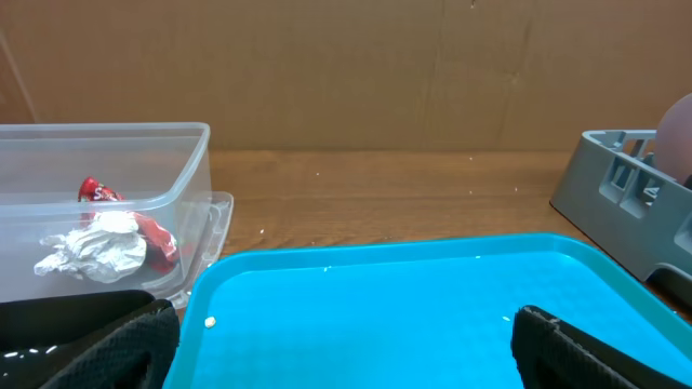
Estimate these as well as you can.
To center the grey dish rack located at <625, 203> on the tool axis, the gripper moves 30 centimeters to the right and 10 centimeters down.
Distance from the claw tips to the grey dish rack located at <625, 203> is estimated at 42 centimeters.
